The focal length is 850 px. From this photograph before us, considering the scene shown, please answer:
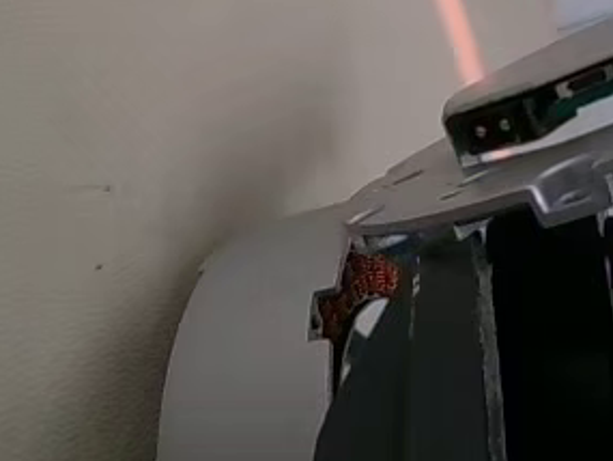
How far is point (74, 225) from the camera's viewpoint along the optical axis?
133 mm

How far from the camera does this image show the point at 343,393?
0.076 metres

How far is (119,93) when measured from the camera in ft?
0.491

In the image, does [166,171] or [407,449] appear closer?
[407,449]

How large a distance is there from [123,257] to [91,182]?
13 mm

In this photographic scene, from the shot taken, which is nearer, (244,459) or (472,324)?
(472,324)

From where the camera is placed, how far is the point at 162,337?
14.8 centimetres

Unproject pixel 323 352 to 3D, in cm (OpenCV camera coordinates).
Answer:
(0.3, 1.6, 11.6)

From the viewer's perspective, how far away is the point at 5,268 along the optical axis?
0.120 meters

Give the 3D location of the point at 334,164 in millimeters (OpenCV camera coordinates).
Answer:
(8, -18, 230)

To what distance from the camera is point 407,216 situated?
0.091m

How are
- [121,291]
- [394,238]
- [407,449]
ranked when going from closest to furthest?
1. [407,449]
2. [394,238]
3. [121,291]

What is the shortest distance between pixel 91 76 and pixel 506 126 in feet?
0.258

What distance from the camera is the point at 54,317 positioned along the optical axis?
126mm

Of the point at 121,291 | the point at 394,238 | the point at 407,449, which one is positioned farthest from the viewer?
the point at 121,291

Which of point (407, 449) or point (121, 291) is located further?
point (121, 291)

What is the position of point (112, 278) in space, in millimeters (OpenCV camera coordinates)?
(-29, 7, 139)

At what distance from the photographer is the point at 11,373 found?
0.388ft

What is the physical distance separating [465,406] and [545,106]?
3.4 centimetres

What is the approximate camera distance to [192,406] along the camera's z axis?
128 mm

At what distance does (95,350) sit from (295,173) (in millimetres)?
86

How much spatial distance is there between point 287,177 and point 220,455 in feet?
0.299

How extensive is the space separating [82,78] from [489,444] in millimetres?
100
